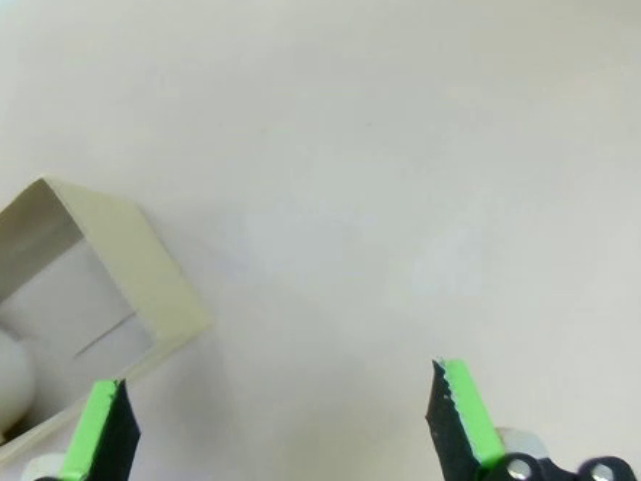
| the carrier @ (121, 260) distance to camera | 8.1 inches |
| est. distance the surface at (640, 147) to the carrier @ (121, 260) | 11.2 inches |
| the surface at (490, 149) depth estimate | 10.8 inches |
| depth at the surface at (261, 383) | 10.7 inches |
